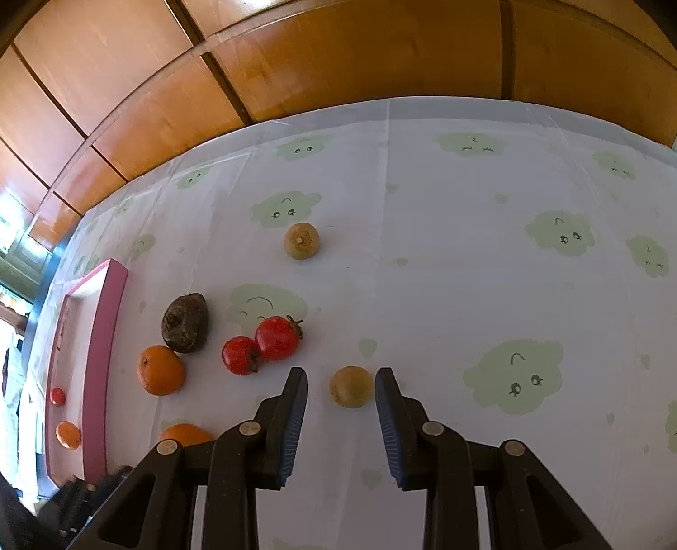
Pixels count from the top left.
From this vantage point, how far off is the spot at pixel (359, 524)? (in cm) 10.8 centimeters
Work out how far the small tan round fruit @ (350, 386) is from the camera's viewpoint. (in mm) 137 millimeters
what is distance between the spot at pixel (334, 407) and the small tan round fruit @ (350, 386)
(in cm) 2.4 centimeters
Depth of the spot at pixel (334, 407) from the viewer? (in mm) 149 millimeters
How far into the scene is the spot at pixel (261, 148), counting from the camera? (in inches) 12.4 inches
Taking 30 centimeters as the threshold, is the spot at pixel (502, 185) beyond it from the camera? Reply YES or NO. NO
